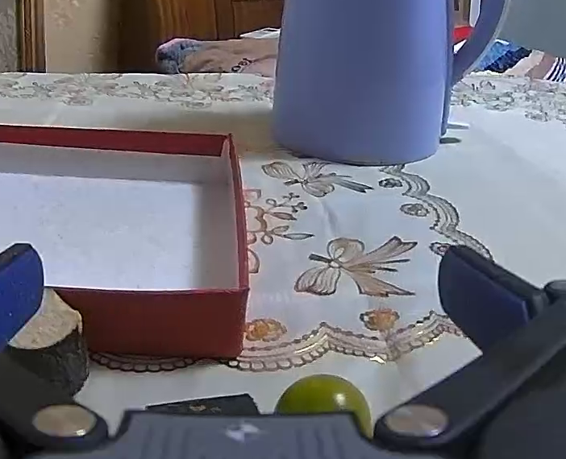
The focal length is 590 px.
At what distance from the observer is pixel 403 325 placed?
0.268 m

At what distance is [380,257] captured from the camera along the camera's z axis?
325 millimetres

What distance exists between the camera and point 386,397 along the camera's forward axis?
0.741ft

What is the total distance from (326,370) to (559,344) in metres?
0.172

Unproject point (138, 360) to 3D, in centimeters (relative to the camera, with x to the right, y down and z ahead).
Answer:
(-5.7, 5.5, 23.7)

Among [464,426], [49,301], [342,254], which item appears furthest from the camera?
[342,254]

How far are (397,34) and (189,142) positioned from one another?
18.0cm

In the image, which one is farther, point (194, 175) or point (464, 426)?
point (194, 175)

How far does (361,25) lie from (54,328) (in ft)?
1.088

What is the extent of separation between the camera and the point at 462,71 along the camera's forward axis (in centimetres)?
49.0

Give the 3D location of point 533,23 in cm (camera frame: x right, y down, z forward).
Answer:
(155.3, -118.4, 329.3)

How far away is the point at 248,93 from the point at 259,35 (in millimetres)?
838

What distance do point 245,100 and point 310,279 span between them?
1.136 ft

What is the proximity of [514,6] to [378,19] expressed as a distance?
3.407 m

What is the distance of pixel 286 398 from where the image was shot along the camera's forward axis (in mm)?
189

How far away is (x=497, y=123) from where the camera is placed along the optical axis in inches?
22.99

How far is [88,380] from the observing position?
0.222m

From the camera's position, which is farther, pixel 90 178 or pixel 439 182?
pixel 439 182

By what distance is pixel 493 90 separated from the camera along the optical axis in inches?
28.12

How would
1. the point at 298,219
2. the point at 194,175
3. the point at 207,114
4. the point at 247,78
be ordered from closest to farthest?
the point at 298,219
the point at 194,175
the point at 207,114
the point at 247,78

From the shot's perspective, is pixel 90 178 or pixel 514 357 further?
pixel 90 178

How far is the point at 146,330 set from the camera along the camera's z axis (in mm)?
230

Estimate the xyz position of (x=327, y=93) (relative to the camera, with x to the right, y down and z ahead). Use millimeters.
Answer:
(35, -105, 457)
